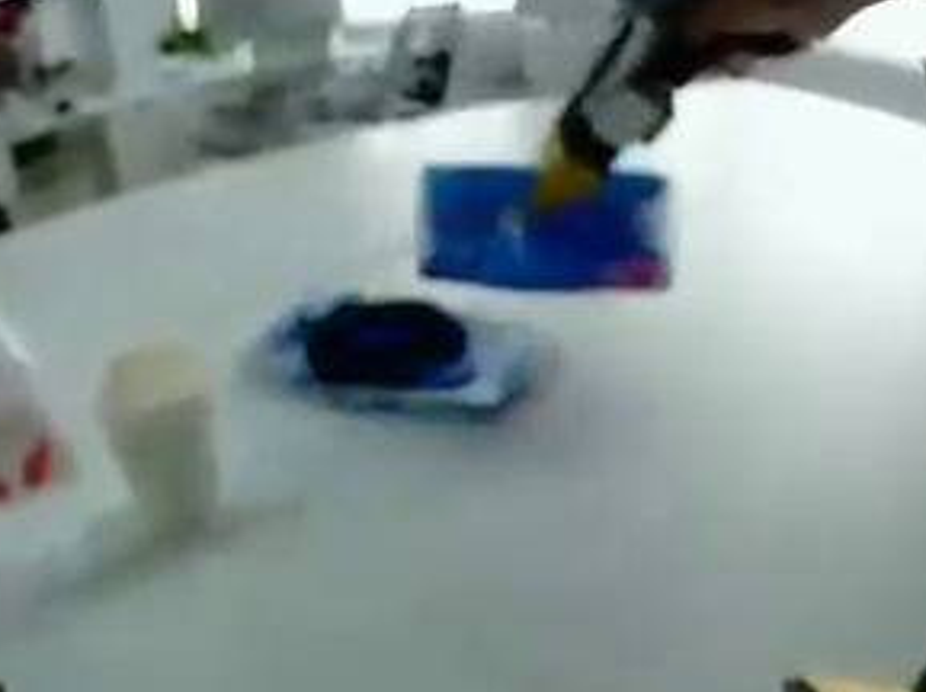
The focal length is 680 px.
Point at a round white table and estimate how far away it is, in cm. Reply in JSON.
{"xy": [392, 613], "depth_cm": 29.6}
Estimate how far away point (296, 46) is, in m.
2.898
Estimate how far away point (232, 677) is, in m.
0.273
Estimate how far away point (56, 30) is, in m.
4.696
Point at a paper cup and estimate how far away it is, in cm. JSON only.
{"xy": [165, 427], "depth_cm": 31.7}
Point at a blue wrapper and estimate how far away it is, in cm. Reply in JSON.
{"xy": [475, 376], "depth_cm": 44.1}
